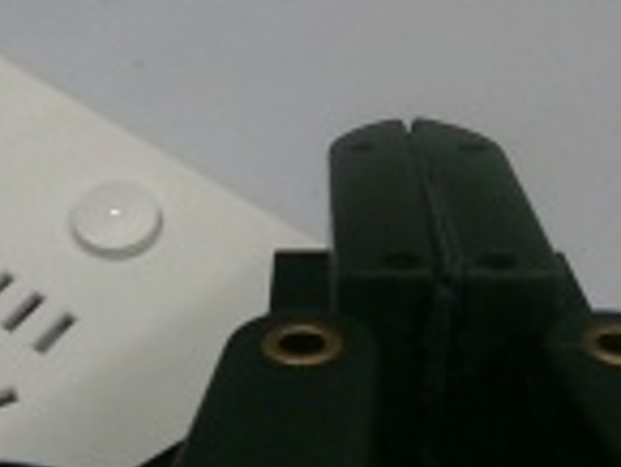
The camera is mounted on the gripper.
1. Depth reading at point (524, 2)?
0.252m
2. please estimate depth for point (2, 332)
0.143m
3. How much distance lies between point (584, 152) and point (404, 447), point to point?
0.151m
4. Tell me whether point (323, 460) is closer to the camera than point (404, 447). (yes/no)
yes
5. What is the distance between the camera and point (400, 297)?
0.083m
